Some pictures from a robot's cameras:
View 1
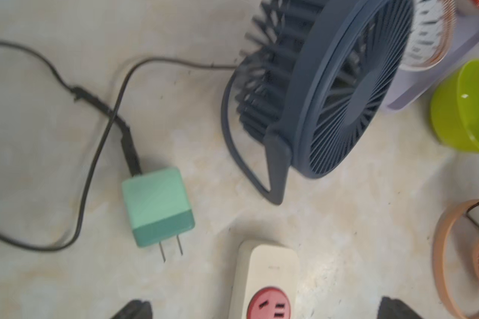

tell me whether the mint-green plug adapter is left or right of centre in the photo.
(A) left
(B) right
A
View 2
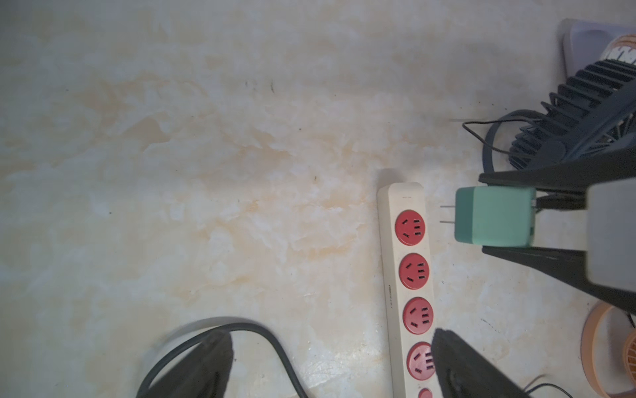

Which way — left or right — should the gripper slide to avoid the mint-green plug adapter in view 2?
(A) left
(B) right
A
